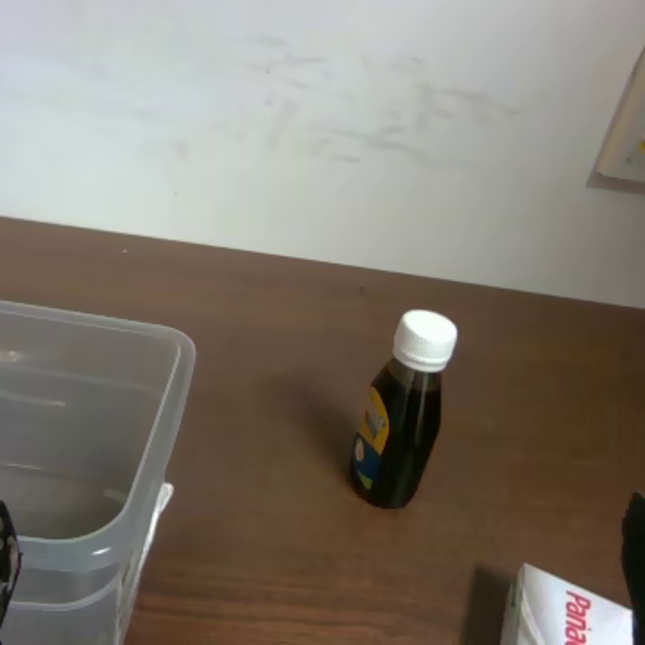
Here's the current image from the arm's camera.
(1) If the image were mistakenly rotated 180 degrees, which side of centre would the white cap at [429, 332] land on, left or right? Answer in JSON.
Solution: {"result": "left"}
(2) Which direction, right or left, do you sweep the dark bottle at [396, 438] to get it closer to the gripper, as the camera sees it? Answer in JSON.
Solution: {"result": "left"}
